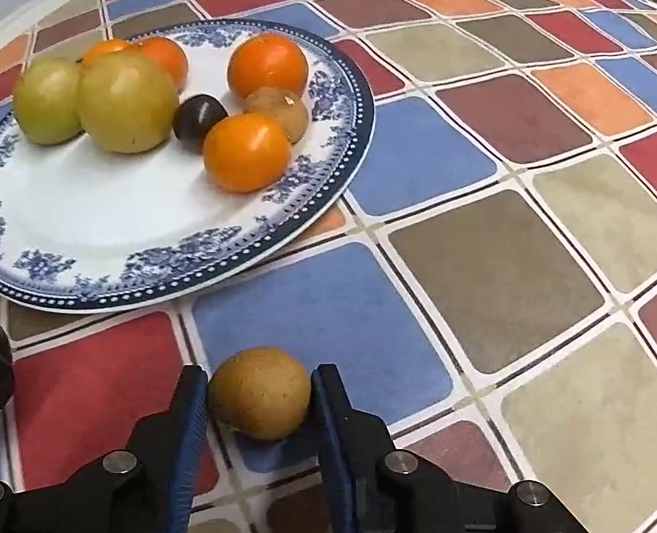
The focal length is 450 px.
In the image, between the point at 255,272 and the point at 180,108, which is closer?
the point at 255,272

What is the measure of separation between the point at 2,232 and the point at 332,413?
0.165m

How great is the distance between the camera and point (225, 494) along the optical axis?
0.114m

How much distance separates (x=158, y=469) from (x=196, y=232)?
10.2 centimetres

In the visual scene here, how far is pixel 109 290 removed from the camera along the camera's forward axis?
139mm

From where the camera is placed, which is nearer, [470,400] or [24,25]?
[470,400]

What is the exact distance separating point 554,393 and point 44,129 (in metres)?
0.254

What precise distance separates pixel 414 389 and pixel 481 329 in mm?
32

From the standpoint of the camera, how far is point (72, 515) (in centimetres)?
5.7

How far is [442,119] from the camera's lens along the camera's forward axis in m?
0.210

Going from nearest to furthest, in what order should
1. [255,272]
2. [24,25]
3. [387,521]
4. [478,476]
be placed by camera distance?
1. [387,521]
2. [478,476]
3. [255,272]
4. [24,25]

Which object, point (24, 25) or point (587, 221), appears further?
point (24, 25)

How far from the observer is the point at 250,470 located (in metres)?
0.119

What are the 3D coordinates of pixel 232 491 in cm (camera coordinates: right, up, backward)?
(-2.5, -6.5, -11.5)

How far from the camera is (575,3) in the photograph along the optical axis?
329 millimetres

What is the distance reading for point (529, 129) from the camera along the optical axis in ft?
0.680

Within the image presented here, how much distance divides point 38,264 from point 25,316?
2.2 centimetres

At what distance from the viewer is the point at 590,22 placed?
303 millimetres

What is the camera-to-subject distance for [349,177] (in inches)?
6.43

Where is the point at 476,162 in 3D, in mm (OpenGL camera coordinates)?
(68, 46, -192)

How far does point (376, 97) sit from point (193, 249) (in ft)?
0.427

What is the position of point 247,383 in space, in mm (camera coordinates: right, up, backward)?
(-20, -29, -107)

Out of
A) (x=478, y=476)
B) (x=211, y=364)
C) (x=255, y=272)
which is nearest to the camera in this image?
(x=478, y=476)
